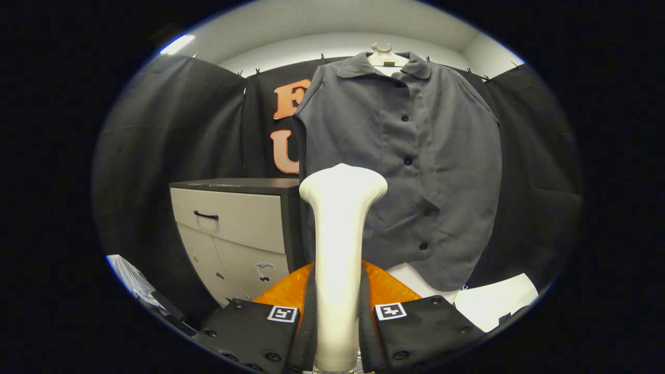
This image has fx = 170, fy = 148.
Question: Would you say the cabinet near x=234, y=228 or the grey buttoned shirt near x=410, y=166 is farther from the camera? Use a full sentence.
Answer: Depth comparison of the cabinet near x=234, y=228 and the grey buttoned shirt near x=410, y=166: the farther is the cabinet.

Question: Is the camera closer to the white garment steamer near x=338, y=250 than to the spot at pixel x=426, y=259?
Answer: Yes.

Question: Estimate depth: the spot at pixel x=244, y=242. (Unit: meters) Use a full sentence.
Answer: Relative to the camera, the spot at pixel x=244, y=242 sits at a depth of 0.368 metres.

